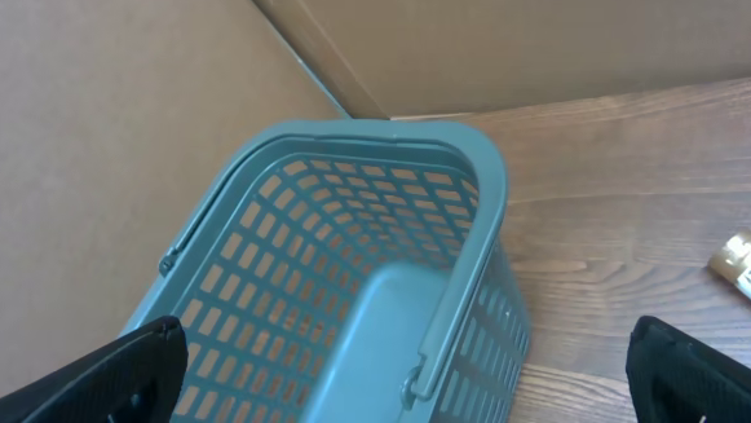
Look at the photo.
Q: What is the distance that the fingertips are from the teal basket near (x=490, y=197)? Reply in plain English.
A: I estimate 0.168 meters.
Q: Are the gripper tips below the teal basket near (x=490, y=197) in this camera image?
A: Yes.
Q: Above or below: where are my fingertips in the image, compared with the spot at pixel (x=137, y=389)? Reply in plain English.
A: In the image, the fingertips are above the spot at pixel (x=137, y=389).
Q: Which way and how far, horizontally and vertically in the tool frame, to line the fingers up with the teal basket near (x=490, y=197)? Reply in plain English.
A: You'd move 0.056 meters to the right and 0.042 meters down.
